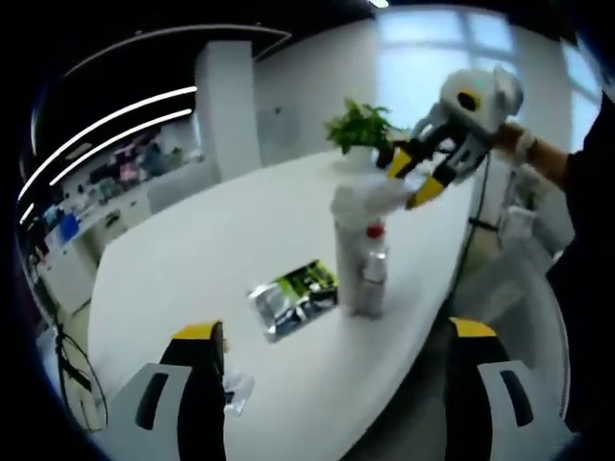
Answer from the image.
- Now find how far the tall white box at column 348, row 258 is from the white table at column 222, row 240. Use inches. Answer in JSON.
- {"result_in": 16.1}
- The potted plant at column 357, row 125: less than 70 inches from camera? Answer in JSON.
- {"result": true}
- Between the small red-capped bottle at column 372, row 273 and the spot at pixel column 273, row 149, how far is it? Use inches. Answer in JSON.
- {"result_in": 135.1}
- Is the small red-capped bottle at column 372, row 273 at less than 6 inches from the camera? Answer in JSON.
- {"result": false}
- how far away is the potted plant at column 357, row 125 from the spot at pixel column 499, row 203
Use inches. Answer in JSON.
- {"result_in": 70.5}
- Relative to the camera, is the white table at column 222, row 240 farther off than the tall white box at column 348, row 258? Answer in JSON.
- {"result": true}
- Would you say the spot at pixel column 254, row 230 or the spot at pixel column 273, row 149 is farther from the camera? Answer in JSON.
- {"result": "spot at pixel column 273, row 149"}
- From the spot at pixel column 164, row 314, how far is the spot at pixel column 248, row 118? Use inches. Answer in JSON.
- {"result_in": 111.2}
